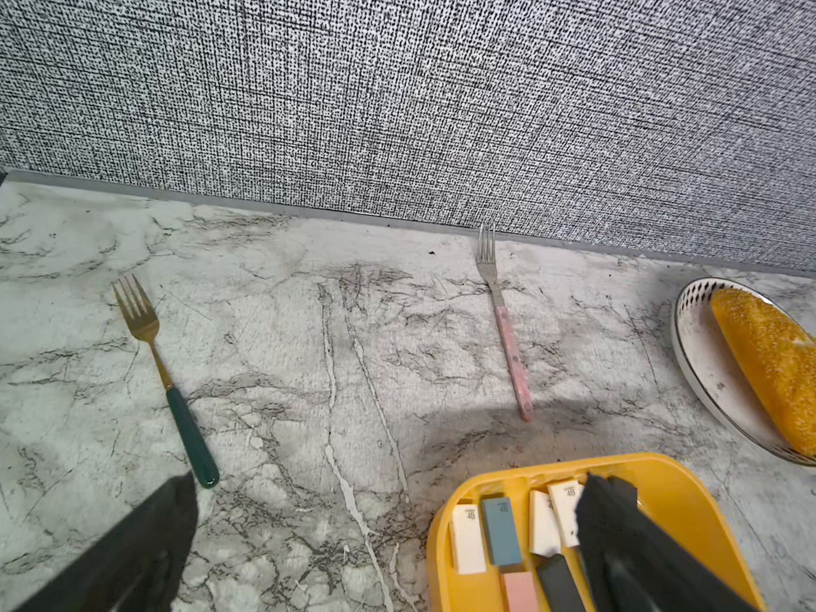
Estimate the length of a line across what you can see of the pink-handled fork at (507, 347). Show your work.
True span ≈ 21.7 cm
Edge pixels: (480, 226), (525, 421)
Span in pixels = √((525 - 480)² + (421 - 226)²) = 200 px
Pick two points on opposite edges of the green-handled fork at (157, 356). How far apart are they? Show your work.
True span ≈ 19.5 cm
Edge pixels: (124, 280), (214, 484)
Span in pixels = √((214 - 124)² + (484 - 280)²) = 223 px
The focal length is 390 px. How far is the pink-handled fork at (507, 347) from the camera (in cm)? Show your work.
Distance from the camera = focal length × true span / span in pixels = 390 × 21.7 / 200 = 42.3 cm
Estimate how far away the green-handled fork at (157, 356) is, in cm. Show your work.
Distance from the camera = focal length × true span / span in pixels = 390 × 19.5 / 223 = 34.1 cm
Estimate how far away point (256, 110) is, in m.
0.390
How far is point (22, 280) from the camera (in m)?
0.350
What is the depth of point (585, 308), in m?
0.461
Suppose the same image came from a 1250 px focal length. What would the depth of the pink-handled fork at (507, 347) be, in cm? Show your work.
Distance from the camera = focal length × true span / span in pixels = 1250 × 21.7 / 200 = 135.6 cm
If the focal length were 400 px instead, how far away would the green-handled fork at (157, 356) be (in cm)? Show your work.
Distance from the camera = focal length × true span / span in pixels = 400 × 19.5 / 223 = 35.0 cm
